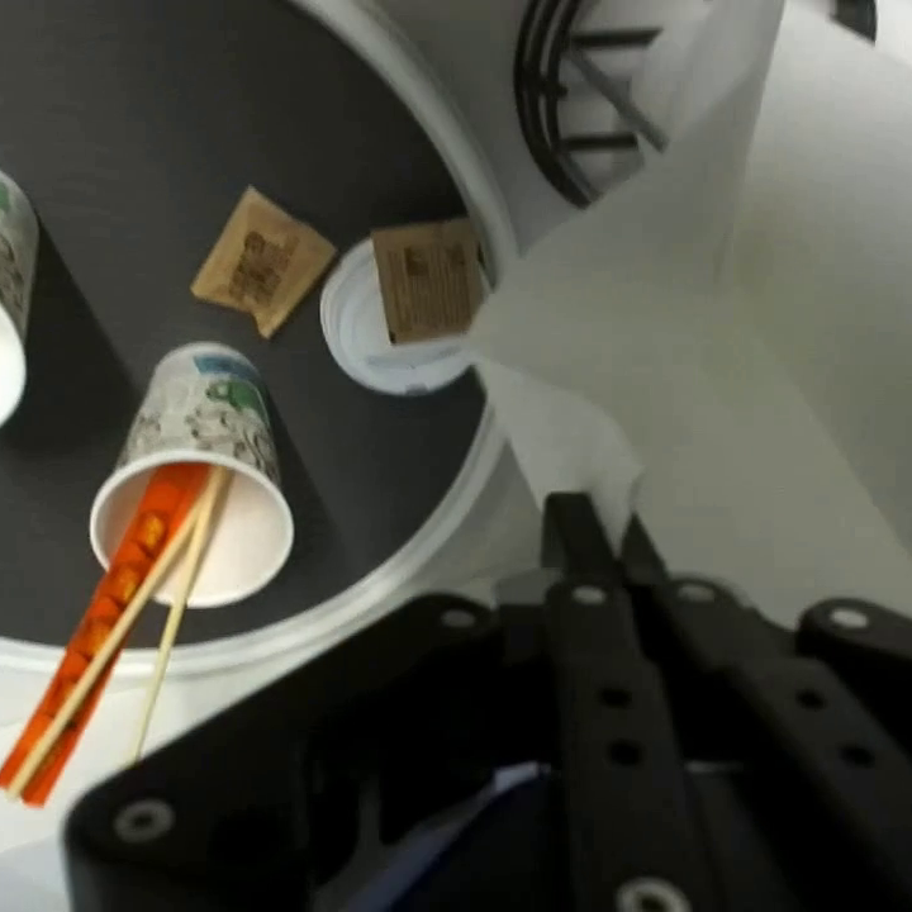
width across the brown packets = 5 centimeters
